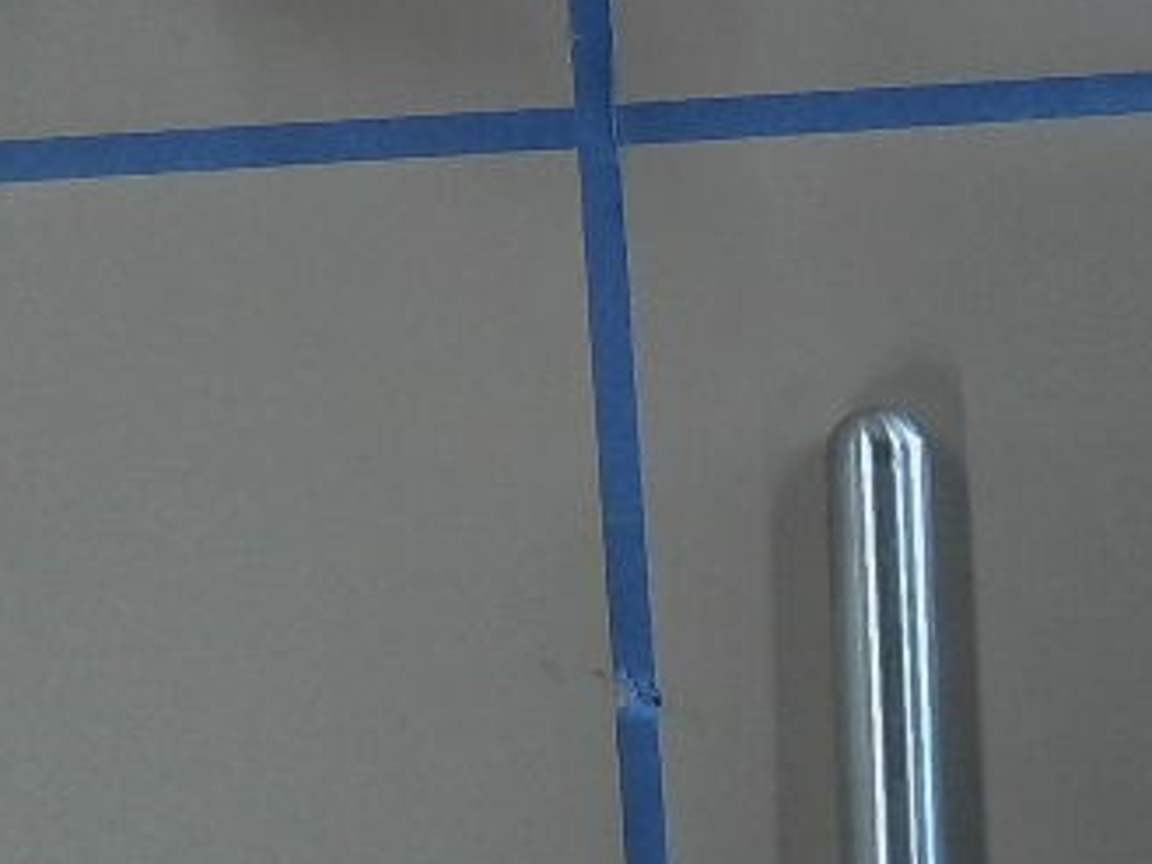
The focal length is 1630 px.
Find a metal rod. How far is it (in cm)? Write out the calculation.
Location: (877, 456)
Endpoints: (847, 798), (941, 794)
Apparent size = sqrt((941 - 847)^2 + (798 - 794)^2) = 94 px
Real size: about 2.2 cm
Distance = focal length * real size / apparent size = 1630 * 2.2 / 94 = 38.1 cm
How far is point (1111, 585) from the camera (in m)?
0.39
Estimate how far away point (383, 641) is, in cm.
38.4
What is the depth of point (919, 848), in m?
0.37
